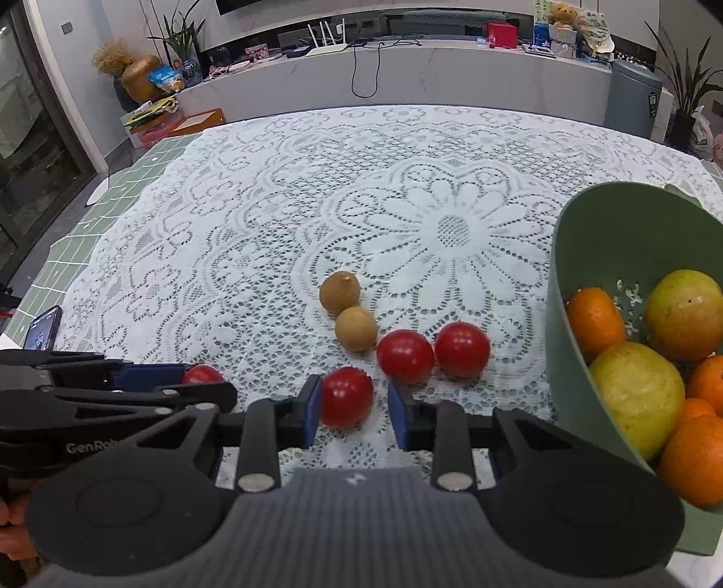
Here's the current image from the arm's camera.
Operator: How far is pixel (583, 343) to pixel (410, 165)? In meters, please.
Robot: 0.253 m
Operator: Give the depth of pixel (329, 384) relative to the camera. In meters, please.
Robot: 0.172 m
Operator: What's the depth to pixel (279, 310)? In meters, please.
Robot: 0.241 m
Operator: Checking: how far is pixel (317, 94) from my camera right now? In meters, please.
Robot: 1.500 m
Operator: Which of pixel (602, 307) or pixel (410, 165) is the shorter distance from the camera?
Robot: pixel (602, 307)
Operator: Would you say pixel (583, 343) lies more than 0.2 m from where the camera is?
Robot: no
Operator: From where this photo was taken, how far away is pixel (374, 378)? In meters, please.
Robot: 0.196 m
